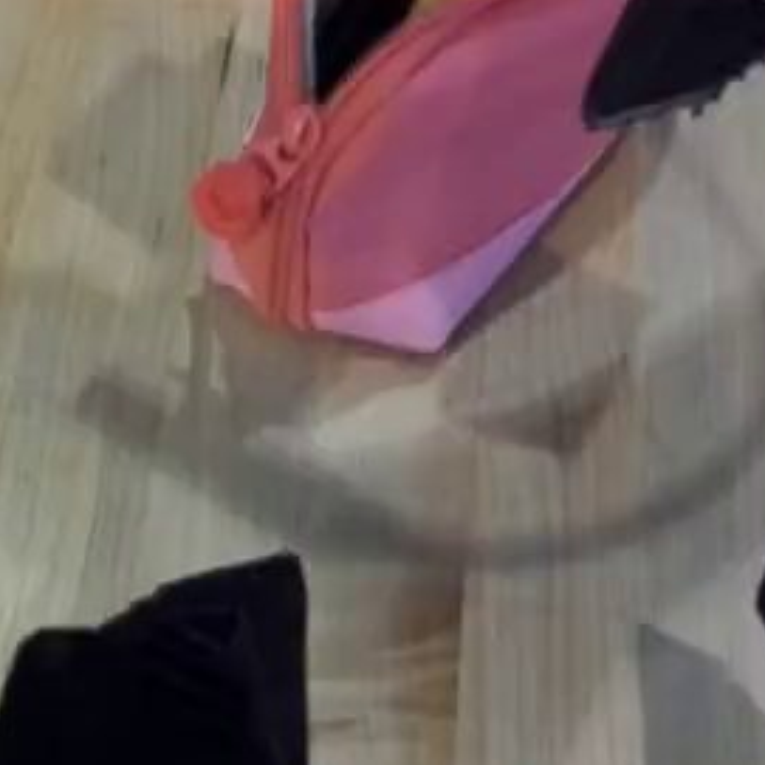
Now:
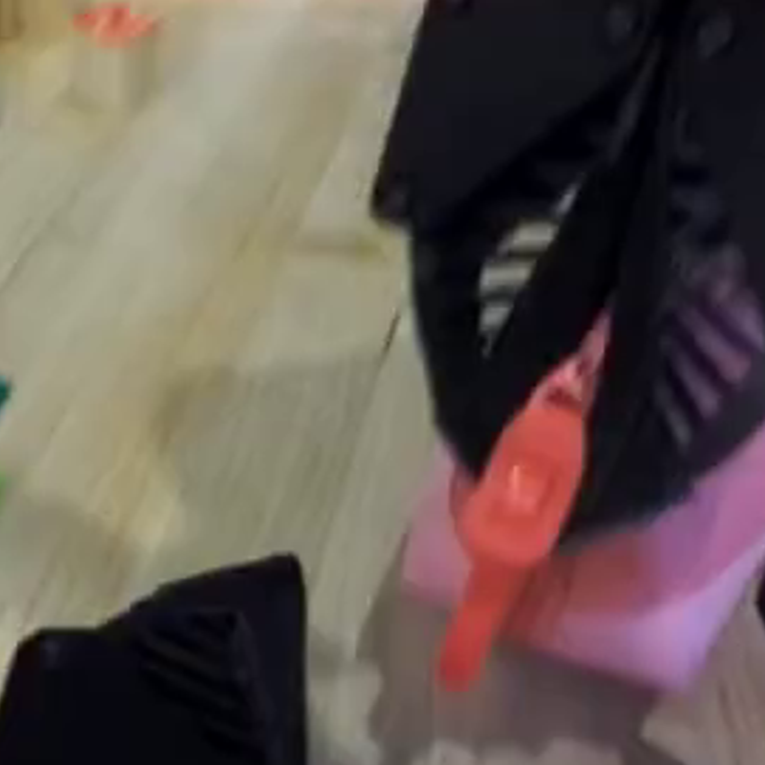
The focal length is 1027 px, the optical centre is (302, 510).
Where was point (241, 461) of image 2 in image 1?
[84, 247]
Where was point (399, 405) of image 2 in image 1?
[237, 150]
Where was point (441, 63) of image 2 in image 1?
out of view
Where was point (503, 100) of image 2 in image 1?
out of view
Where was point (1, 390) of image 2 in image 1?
out of view
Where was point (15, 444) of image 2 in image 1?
out of view
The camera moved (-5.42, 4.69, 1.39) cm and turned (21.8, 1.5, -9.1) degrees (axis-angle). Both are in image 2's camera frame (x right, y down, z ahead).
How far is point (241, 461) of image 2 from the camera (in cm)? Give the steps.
In image 1: (84, 247)
Lens distortion: small
With the camera's turn undone = (84, 247) rotated by (-21.8, -1.5, 9.1) degrees = (75, 610)
Shift in x = 75 − 241 = -166 px
Pixels from centre = 75 − 302 = -227 px
Depth = (focal length × move right − pixels from centre × move ahead) / shift = (1027 × (-5.42) − (-227) × 1.39) / (-166) = (-5566.34 − (-315.53)) / (-166) = -5250.81 / (-166) = 31.6 cm
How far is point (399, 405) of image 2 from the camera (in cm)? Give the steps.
In image 1: (237, 150)
Lens distortion: small
With the camera's turn undone = (237, 150) rotated by (-21.8, -1.5, 9.1) degrees = (239, 545)
Shift in x = 239 − 399 = -160 px
Pixels from centre = 239 − 302 = -63 px
Depth = (focal length × move right − pixels from centre × move ahead) / shift = (1027 × (-5.42) − (-63) × 1.39) / (-160) = (-5566.34 − (-87.57)) / (-160) = -5478.77 / (-160) = 34.2 cm
